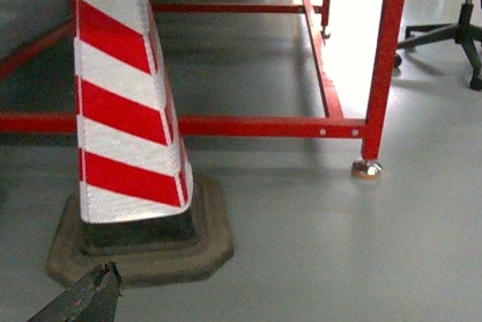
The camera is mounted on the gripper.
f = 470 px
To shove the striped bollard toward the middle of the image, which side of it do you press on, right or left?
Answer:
left
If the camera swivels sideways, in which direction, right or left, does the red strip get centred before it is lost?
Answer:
left
